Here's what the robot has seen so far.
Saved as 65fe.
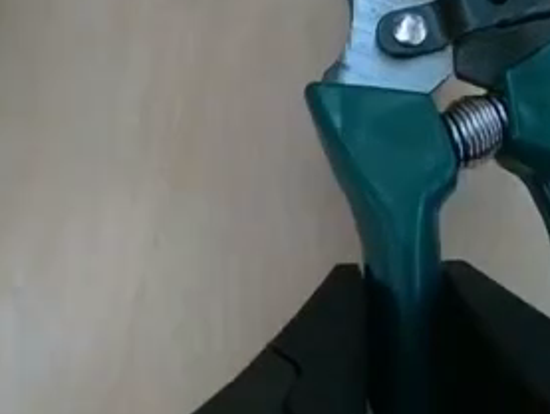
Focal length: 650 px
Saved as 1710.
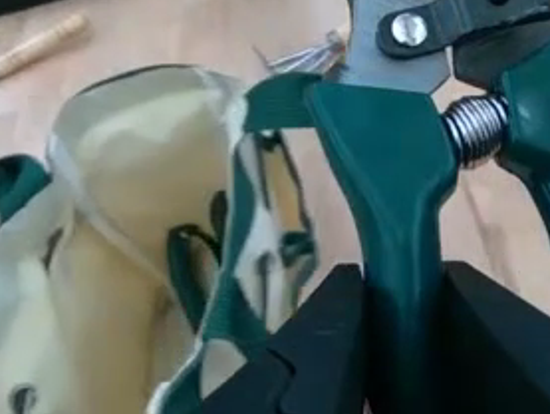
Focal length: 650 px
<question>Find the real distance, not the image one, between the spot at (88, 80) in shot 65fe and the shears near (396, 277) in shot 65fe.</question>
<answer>Approx. 91 millimeters</answer>
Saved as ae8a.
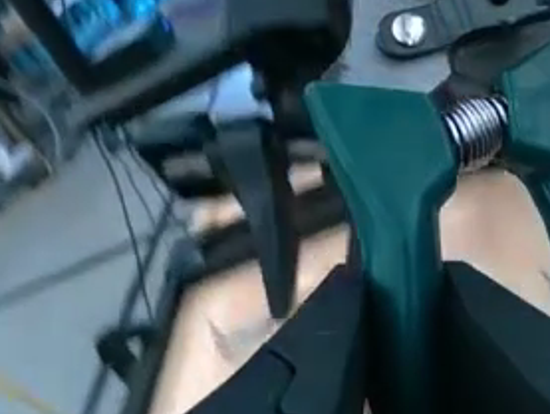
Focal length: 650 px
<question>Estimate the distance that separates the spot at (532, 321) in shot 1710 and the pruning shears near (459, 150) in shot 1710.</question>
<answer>Approx. 35 millimeters</answer>
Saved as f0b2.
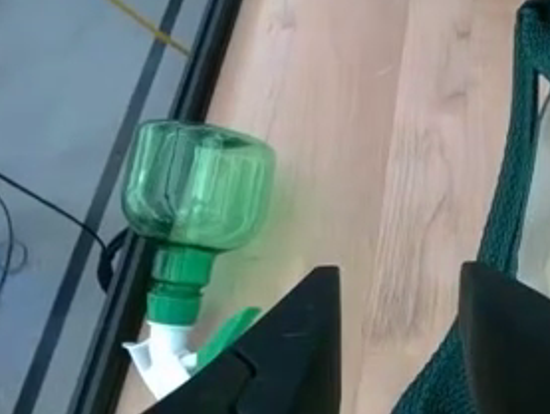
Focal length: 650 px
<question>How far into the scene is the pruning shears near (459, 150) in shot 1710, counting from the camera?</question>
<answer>Approx. 104 millimeters</answer>
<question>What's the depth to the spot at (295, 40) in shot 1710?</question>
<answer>Approx. 522 millimeters</answer>
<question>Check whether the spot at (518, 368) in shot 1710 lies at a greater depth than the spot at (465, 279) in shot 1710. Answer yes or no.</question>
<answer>No</answer>
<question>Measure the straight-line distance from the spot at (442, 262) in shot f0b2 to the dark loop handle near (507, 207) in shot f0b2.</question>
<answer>Approx. 172 millimeters</answer>
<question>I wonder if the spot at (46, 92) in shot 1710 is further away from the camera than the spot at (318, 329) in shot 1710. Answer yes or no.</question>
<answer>Yes</answer>
